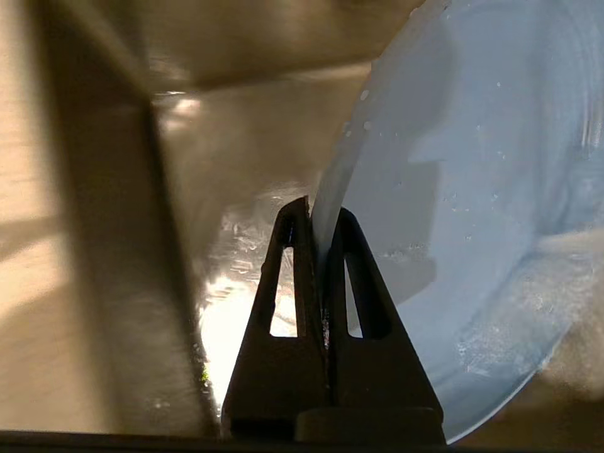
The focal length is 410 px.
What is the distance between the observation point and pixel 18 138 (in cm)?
17.4

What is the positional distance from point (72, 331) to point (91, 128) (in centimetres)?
10.0

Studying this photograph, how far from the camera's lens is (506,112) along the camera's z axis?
0.157 m

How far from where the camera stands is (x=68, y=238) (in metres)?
0.180

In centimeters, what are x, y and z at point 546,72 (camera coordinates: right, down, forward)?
(9.1, -5.7, 16.0)

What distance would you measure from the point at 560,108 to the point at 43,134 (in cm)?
22.1

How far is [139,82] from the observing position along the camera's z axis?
27.5cm

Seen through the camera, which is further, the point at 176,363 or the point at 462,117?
the point at 176,363

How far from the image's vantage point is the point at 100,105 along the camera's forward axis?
21.6 centimetres

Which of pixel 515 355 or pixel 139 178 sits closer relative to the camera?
pixel 515 355

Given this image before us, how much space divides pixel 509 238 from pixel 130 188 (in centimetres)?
20.4

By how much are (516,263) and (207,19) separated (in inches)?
8.47

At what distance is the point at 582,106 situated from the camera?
0.180m

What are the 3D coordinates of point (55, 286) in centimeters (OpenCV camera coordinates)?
(-11.1, 2.7, 17.6)

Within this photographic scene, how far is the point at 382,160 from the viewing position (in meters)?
0.133

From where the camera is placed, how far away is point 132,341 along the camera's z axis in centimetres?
20.5

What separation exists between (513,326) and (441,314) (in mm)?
46

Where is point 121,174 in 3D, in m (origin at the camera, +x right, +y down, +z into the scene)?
(-0.104, -0.030, 0.230)

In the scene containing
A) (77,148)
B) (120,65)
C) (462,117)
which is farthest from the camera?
(120,65)

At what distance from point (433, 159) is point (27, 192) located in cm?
17.0

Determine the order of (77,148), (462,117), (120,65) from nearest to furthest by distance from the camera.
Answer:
1. (462,117)
2. (77,148)
3. (120,65)

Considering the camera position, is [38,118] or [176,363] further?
[176,363]

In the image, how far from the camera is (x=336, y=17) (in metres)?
0.277
